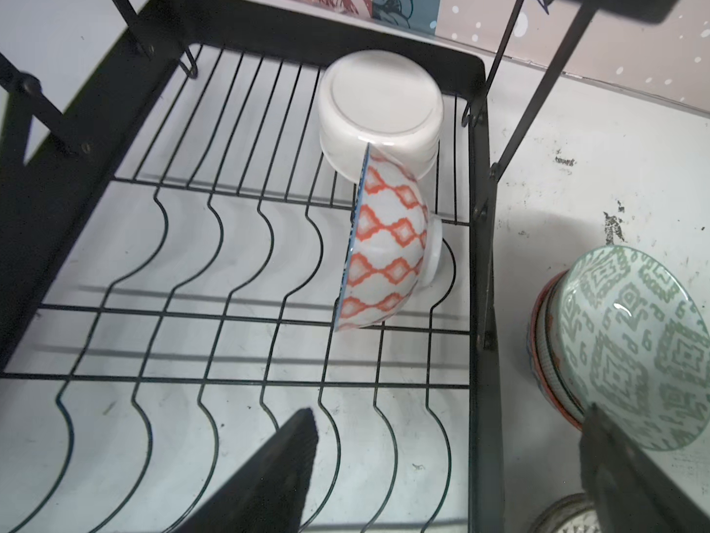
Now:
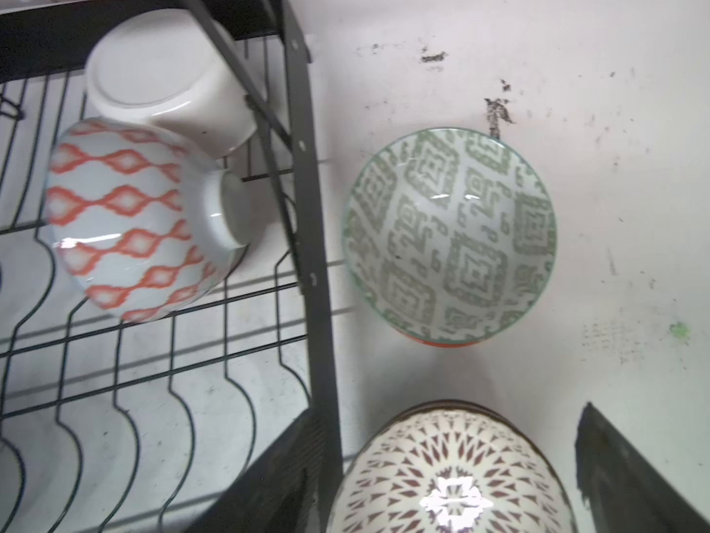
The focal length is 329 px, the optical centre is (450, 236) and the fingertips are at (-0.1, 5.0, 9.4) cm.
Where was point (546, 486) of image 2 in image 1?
out of view
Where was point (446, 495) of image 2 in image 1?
out of view
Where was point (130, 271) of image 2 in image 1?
[380, 292]
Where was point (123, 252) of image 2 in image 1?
[386, 275]
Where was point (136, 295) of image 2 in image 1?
[365, 312]
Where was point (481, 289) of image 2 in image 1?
[623, 393]
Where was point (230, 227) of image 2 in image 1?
[437, 268]
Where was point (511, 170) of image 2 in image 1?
[675, 301]
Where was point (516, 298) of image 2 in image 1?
[676, 418]
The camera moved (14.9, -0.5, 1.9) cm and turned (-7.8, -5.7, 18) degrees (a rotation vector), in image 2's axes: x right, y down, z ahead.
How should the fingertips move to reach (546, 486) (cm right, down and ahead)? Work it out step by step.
In image 1: out of view, so can't triangulate
Depth ≈ 15.9 cm
Right of the camera ≈ 4.7 cm
Down from the camera ≈ 11.4 cm
Offset = (right, down, depth) - fingertips = (4.7, 11.4, 15.9) - (-0.1, 5.0, 9.4) = (4.8, 6.4, 6.5) cm
Would closing now pinch that exact spot? no
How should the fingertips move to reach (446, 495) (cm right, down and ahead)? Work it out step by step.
In image 1: out of view, so can't triangulate
Depth ≈ 19.1 cm
Right of the camera ≈ -0.2 cm
Down from the camera ≈ 14.1 cm
Offset = (right, down, depth) - fingertips = (-0.2, 14.1, 19.1) - (-0.1, 5.0, 9.4) = (-0.1, 9.1, 9.7) cm
Would closing now pinch that exact spot? no
